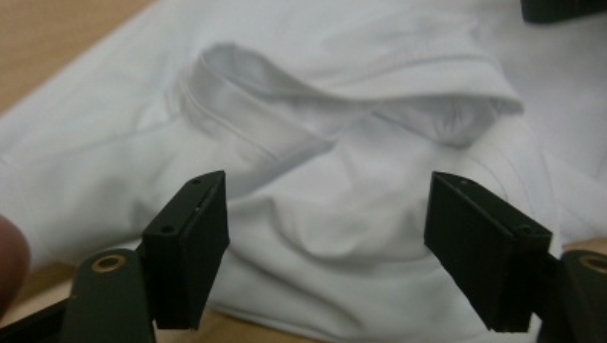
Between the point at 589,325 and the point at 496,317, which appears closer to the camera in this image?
the point at 589,325

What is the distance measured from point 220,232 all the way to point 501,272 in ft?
0.218

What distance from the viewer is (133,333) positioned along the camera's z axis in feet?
0.153

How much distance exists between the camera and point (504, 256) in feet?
0.225

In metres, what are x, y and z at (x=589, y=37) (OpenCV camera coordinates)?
(0.162, -0.076, 0.190)

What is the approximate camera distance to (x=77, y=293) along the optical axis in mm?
54

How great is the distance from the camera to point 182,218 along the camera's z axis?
70mm

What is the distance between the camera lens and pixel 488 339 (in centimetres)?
11.9

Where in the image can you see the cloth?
(334, 136)

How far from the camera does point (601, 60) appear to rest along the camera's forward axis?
184 mm

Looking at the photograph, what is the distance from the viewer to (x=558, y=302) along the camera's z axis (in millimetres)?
62

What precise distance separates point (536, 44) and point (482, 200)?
0.163m

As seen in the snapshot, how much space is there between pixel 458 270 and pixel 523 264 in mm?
20

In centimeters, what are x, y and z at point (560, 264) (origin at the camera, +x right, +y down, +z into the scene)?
(4.9, 1.8, 6.3)

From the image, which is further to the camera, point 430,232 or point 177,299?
point 430,232

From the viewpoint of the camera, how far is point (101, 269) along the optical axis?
60 mm

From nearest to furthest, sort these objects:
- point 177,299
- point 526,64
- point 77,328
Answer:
point 77,328 → point 177,299 → point 526,64

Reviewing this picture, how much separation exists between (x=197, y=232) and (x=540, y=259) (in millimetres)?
71
